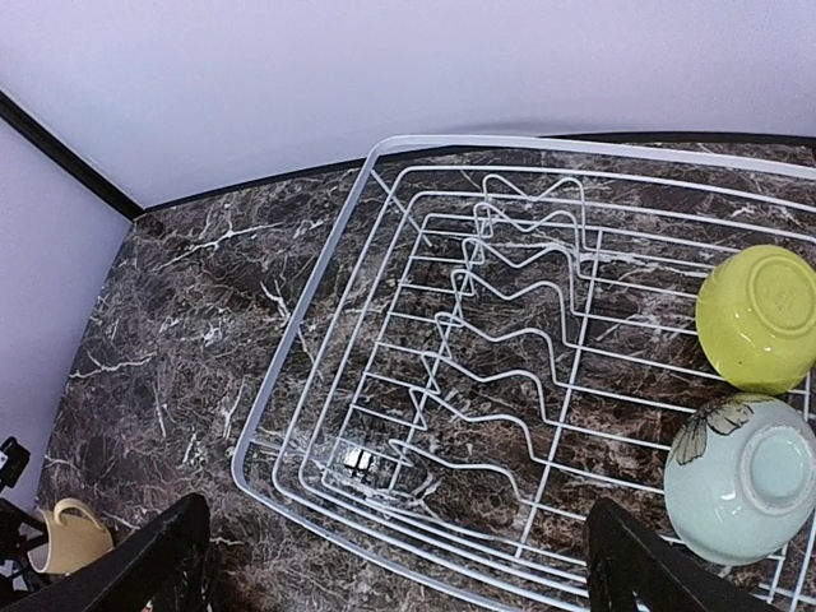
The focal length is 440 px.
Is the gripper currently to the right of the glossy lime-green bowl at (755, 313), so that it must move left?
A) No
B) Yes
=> A
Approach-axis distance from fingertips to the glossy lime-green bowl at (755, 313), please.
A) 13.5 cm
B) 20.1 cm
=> A
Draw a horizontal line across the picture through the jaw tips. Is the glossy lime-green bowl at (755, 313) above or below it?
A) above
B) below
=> A
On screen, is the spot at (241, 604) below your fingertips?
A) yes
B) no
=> A
